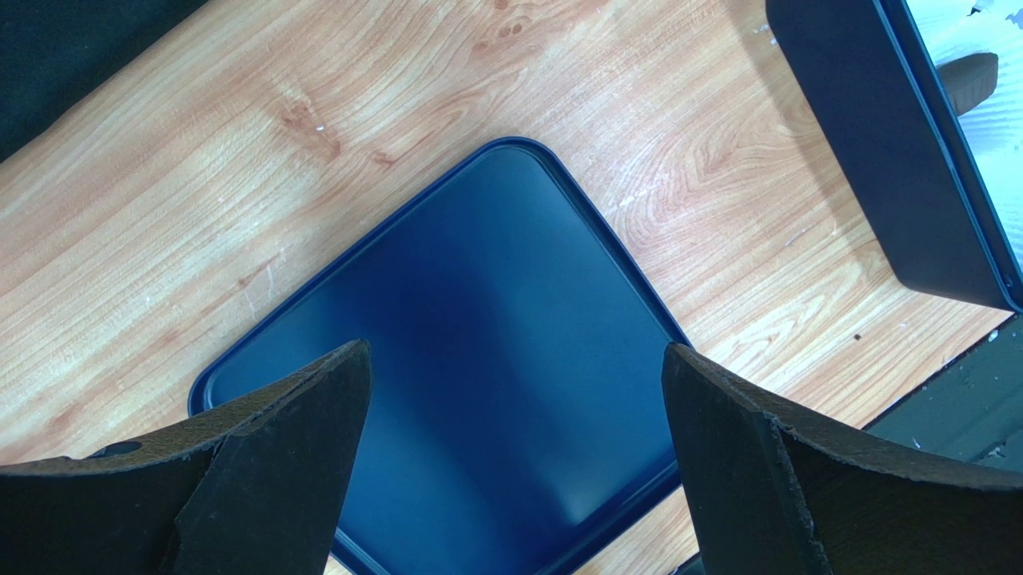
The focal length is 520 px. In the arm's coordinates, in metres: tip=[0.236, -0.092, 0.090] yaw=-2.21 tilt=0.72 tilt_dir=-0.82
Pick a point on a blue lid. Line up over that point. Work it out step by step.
Blue lid: pixel (495, 296)
Where the gripper would land: (488, 303)
Error right in the picture ≈ 0.004 m
Error up in the picture ≈ 0.003 m
Picture right, in the arm's axes = (cos(yaw), sin(yaw)) = (cos(-2.21), sin(-2.21)) = (-0.597, -0.803)
Picture up, in the arm's axes = (-sin(yaw), cos(yaw)) = (0.803, -0.597)
Move = error right × picture right + error up × picture up = 0.004 × (-0.597, -0.803) + 0.003 × (0.803, -0.597) = (0.000, -0.005) m
Target = tip + move = (0.236, -0.092) + (0.000, -0.005) = (0.236, -0.097) m
Length of the move = √(0.000² + (-0.005)²) = 0.005 m
Lined up before the move (within 0.02 m)? 0.005 < 0.02, so yes
